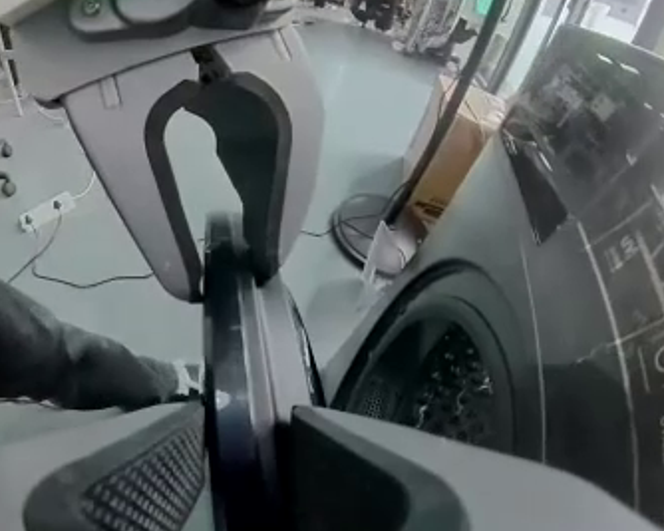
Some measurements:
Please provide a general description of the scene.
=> A gripper is positioned around the edge of the open round door of a dark front-loading appliance in an indoor workspace. Behind it, a pole with a round base and a brown carton stand on a pale floor. A person's dark-clothed limb is visible on the left, together with cables and a white power strip.
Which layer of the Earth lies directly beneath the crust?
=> The mantle
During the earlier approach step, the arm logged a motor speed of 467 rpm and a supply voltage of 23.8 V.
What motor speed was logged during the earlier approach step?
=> 467 rpm
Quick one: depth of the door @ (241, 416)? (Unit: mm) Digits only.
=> 96
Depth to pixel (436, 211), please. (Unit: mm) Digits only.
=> 1293
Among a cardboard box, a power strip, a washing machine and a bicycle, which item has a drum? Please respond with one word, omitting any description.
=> Washer
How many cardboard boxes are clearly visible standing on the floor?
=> One cardboard box
